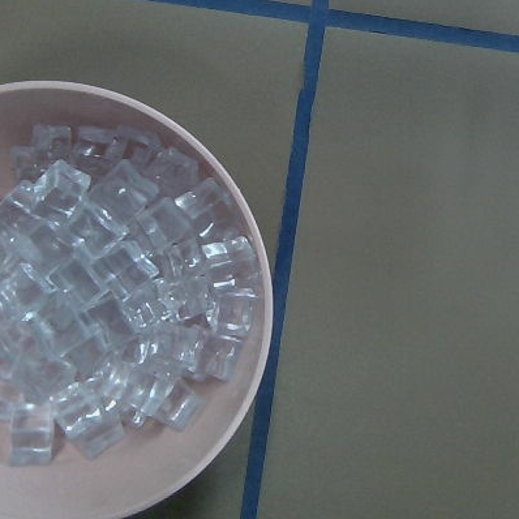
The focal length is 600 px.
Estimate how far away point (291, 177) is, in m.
0.364
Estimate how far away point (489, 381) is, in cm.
37.0
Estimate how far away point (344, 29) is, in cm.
36.2
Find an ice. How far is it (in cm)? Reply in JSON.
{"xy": [31, 427], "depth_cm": 31.2}
